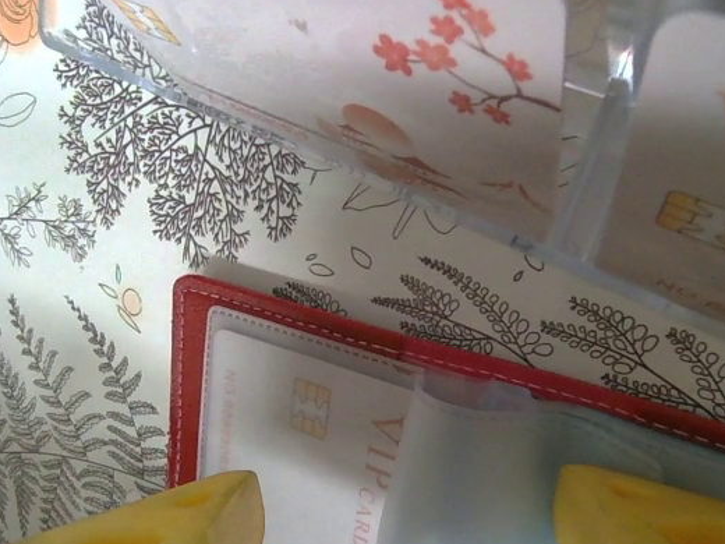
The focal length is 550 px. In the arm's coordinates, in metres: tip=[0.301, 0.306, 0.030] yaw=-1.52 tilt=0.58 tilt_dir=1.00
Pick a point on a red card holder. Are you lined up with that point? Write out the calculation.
Red card holder: at (195, 293)
Where the gripper would land: (426, 477)
Error right in the image ≈ -0.063 m
Error up in the image ≈ 0.030 m
Image right, in the arm's axes = (cos(yaw), sin(yaw)) = (cos(-1.52), sin(-1.52)) = (0.051, -0.999)
Image up, in the arm's axes = (-sin(yaw), cos(yaw)) = (0.999, 0.051)
Move = error right * image right + error up * image up = -0.063 * (0.051, -0.999) + 0.030 * (0.999, 0.051) = (0.027, 0.064) m
New position = tip + move = (0.301, 0.306) + (0.027, 0.064) = (0.328, 0.370) m
Distance to move = sqrt(0.027^2 + 0.064^2) = 0.069 m
Lined up (within 0.02 m)? 0.069 >= 0.02, so no
